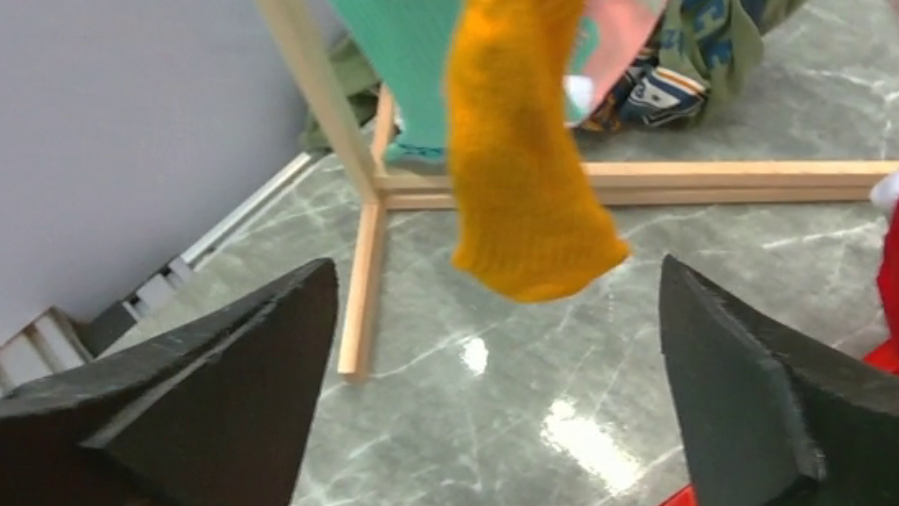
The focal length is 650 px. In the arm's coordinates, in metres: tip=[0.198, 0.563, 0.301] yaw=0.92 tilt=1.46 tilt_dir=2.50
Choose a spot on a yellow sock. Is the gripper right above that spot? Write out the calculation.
Yellow sock: pixel (539, 236)
Going straight down, the gripper lands at: (554, 486)
Offset right in the image ≈ 0.009 m (measured in the arm's xy plane; from this camera angle, the point appears left of the landing spot)
Offset up in the image ≈ 0.022 m
Image right, in the arm's axes = (cos(yaw), sin(yaw)) = (cos(0.92), sin(0.92)) = (0.606, 0.796)
Image up, in the arm's axes = (-sin(yaw), cos(yaw)) = (-0.796, 0.606)
Move = offset right · image right + offset up · image up = 0.009 · (0.606, 0.796) + 0.022 · (-0.796, 0.606) = (-0.012, 0.020) m
Goal = tip + move = (0.198, 0.563) + (-0.012, 0.020) = (0.186, 0.583) m
Length of the move = √((-0.012)² + 0.020²) = 0.023 m
Lined up (within 0.02 m)? 0.023 ≥ 0.02, so no
